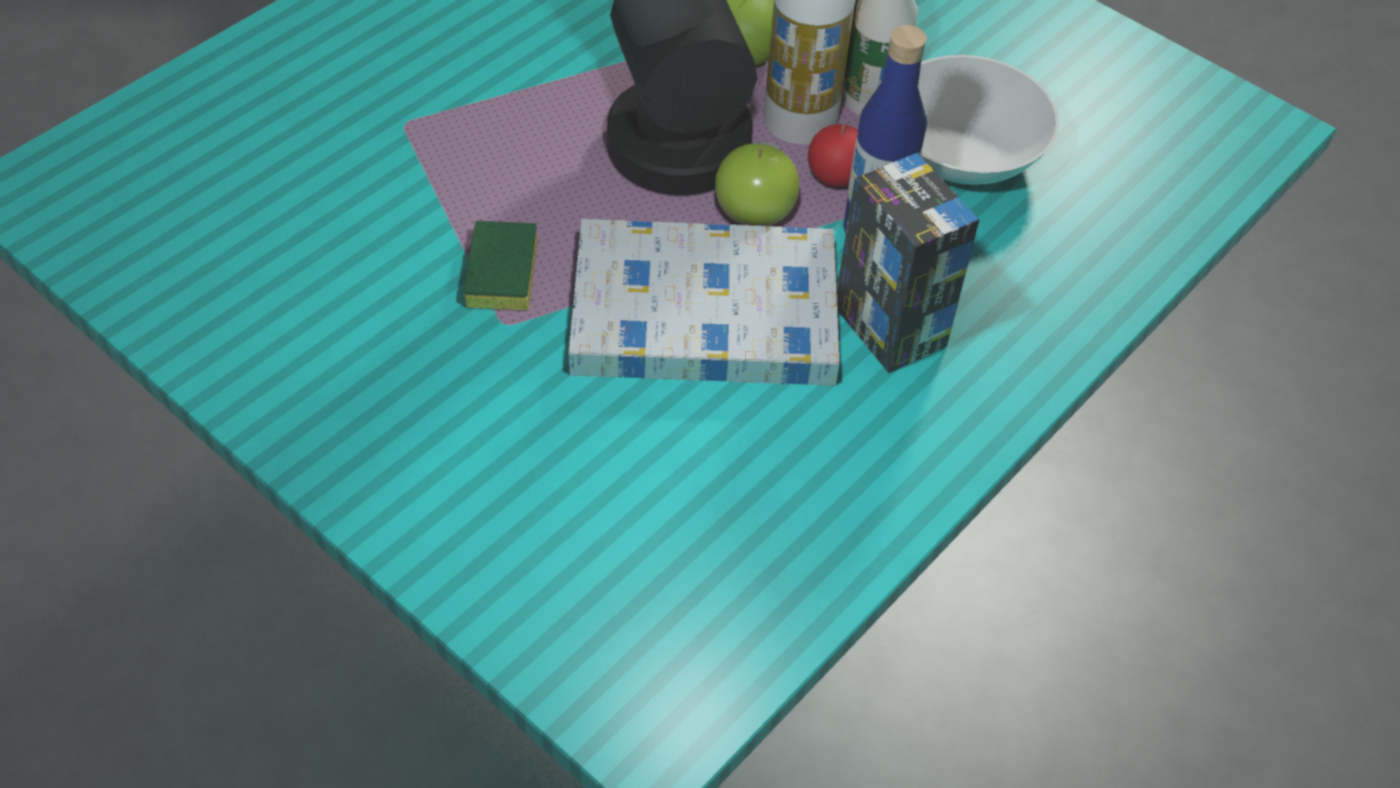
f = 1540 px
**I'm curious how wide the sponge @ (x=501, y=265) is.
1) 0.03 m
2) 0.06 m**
2)

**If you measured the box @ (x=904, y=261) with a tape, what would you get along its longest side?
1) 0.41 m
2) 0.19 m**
2)

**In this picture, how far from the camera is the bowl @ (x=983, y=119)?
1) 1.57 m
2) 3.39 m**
1)

